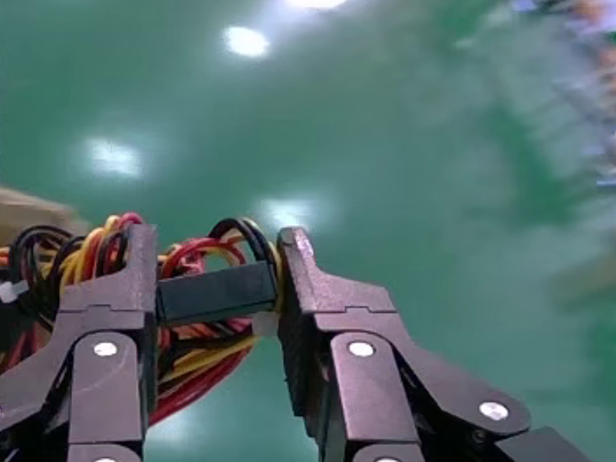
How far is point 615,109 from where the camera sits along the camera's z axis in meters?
6.490

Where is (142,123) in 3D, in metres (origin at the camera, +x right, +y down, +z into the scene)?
(-0.512, -0.331, 2.308)

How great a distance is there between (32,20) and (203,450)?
51.22 inches

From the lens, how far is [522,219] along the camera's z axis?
4619 millimetres

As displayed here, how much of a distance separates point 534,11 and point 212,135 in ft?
16.796

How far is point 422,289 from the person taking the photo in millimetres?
3297

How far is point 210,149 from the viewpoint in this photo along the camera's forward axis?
2.533m

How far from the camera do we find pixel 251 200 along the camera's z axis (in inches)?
102.11

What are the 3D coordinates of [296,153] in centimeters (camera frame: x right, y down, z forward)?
(-5.6, -29.5, 295.9)

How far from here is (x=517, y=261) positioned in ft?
14.001

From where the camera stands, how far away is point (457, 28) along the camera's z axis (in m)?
5.298

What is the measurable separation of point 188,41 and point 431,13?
267.9 centimetres

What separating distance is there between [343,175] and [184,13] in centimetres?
91.7

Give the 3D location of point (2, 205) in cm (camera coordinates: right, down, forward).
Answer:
(-20.8, -1.8, 49.4)

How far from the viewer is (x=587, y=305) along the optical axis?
4.806 m

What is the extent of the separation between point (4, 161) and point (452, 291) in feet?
7.334

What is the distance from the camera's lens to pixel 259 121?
2859 mm

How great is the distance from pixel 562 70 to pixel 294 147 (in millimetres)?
4493
